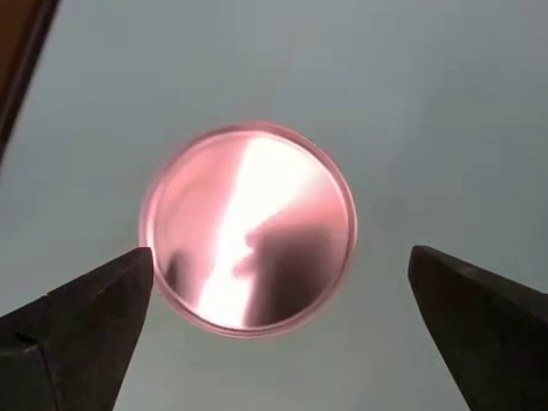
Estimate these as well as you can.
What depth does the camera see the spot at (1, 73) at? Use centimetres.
It's roughly 23.1 centimetres from the lens.
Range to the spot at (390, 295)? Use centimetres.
It's roughly 20.8 centimetres from the lens.
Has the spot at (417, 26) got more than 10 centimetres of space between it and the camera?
Yes.
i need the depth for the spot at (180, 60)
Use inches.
Maybe 9.1 inches.
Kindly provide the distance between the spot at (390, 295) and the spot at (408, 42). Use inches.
It comes to 5.8 inches.
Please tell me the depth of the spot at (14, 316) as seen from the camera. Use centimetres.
It's roughly 6.4 centimetres from the lens.
